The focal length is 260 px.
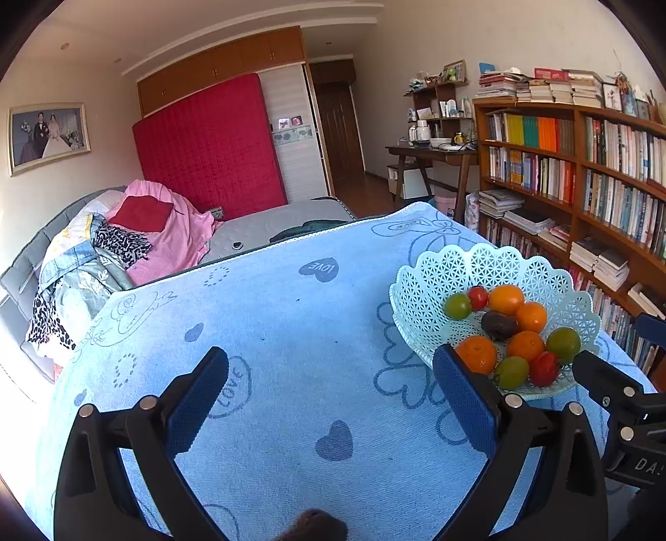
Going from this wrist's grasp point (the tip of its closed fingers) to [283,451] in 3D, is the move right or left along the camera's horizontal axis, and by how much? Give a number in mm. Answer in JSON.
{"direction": "left", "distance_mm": 38}

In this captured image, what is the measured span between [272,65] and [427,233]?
131.06 inches

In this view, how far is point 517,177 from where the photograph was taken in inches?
46.32

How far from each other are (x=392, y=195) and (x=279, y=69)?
2.303 meters

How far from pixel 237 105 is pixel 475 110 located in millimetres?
2457

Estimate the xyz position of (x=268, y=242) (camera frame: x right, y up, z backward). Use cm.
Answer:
(-37.2, 19.5, -150.0)

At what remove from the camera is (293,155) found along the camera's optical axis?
9.861 feet

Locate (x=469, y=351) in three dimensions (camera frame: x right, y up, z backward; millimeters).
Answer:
(110, -61, -175)

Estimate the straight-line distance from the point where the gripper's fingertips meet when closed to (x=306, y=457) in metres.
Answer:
0.115

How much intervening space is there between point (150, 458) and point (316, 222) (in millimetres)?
1154

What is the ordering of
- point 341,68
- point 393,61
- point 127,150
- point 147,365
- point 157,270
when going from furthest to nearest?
point 341,68, point 393,61, point 127,150, point 157,270, point 147,365

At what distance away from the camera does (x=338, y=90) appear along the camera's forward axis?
14.295 ft

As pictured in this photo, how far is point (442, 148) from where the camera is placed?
59.97 inches

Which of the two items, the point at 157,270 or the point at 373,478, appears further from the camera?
the point at 157,270

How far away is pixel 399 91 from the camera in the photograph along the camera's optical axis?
257.5cm

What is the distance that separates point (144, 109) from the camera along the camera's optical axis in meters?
2.267

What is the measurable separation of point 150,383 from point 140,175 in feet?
11.212

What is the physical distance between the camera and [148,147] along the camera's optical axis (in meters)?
2.351

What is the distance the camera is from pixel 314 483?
14.3 centimetres

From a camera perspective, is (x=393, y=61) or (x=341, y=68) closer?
(x=393, y=61)

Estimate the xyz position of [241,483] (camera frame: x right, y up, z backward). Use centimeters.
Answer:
(-7.1, -16.6, -14.4)

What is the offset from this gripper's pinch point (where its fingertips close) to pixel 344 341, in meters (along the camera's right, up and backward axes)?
(0.015, -0.036, -0.137)

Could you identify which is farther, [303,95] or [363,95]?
[363,95]

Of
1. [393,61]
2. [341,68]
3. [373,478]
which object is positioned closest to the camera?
[373,478]

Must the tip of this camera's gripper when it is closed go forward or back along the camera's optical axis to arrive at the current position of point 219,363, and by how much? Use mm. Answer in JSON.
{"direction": "back", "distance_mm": 30}

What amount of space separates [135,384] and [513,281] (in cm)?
49.0

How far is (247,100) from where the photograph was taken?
232.4 centimetres
